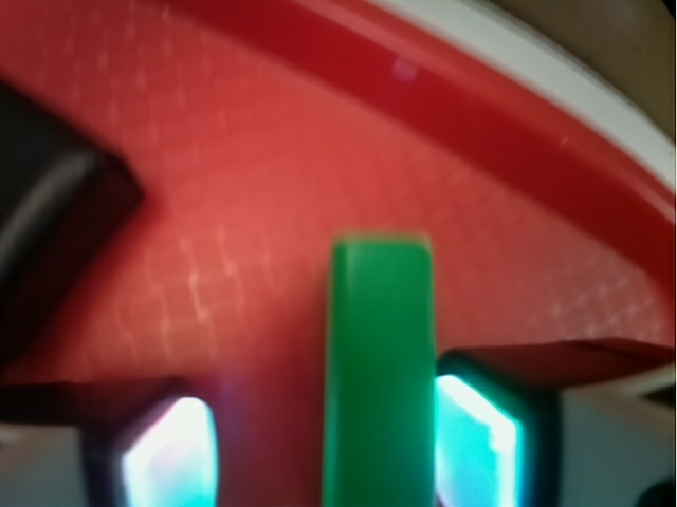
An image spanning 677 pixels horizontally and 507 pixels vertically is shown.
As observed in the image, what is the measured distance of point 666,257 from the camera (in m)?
0.091

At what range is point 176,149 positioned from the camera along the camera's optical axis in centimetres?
8.3

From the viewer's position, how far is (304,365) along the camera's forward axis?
8.0 centimetres

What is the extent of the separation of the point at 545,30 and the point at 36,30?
15.2 cm

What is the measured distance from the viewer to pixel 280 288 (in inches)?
3.21

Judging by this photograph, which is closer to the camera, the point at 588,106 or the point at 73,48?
the point at 73,48

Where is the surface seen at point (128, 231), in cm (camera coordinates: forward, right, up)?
(7.8, -4.4, 0.6)

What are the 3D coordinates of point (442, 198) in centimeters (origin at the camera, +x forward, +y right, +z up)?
(9.1, 3.2, 1.6)

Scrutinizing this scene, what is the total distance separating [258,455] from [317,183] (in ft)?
0.212

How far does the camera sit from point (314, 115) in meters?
0.089

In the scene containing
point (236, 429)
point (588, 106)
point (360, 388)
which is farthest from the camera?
point (588, 106)

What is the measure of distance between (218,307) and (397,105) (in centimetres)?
6.7

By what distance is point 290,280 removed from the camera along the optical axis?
82 mm

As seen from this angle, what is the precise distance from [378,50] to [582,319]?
3.53 inches

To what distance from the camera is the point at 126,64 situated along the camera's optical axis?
0.084 metres

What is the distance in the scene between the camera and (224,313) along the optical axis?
3.11 inches

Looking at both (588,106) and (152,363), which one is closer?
(152,363)

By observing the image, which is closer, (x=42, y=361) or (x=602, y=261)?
(x=42, y=361)

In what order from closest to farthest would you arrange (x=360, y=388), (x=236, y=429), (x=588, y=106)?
(x=360, y=388) → (x=236, y=429) → (x=588, y=106)

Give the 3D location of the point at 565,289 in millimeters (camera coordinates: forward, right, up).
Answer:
(93, 68, -9)

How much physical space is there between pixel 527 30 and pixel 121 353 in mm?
150

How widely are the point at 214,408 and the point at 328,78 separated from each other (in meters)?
0.083

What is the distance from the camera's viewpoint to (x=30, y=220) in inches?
2.20
